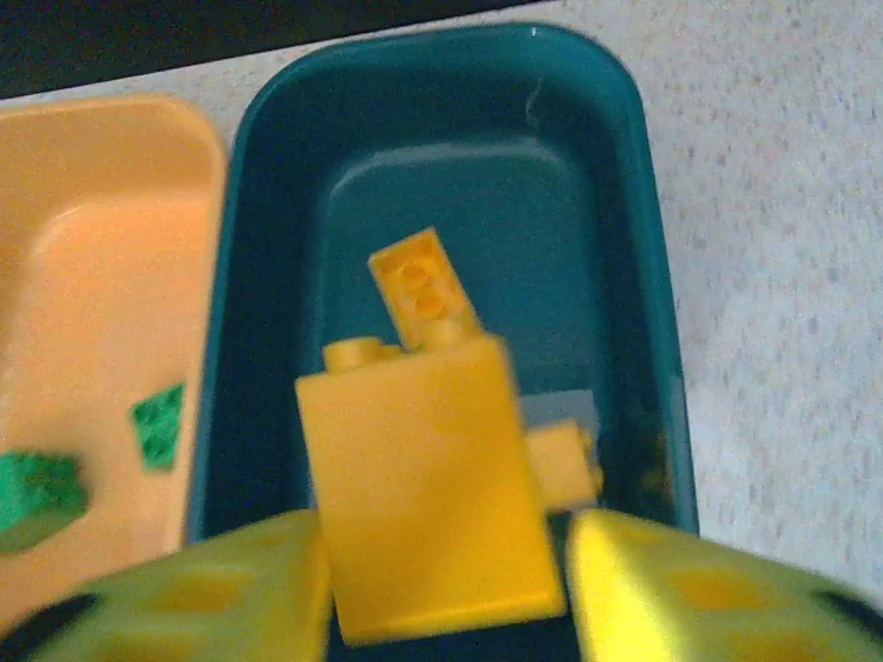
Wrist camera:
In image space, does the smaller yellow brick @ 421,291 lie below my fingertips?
no
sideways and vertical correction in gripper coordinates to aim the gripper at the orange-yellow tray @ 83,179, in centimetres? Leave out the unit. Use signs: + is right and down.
(-19.2, -2.2)
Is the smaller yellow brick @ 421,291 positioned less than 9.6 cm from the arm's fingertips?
no
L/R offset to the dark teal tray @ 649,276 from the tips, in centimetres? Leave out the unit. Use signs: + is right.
+7.1
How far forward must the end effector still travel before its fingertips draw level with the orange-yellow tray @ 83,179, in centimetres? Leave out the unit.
22.0
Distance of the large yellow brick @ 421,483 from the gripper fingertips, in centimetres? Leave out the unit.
1.7
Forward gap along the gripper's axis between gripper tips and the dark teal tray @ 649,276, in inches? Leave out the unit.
4.4
